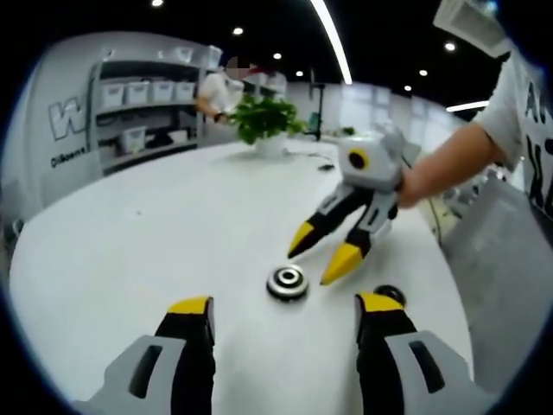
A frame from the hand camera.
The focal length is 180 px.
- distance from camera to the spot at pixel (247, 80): 2.86 meters.
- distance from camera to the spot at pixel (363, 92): 4.03 meters.
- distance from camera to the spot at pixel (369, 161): 0.18 meters.
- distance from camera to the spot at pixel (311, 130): 1.95 meters.
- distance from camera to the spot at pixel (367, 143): 0.17 meters.
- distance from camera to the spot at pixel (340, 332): 0.14 meters.
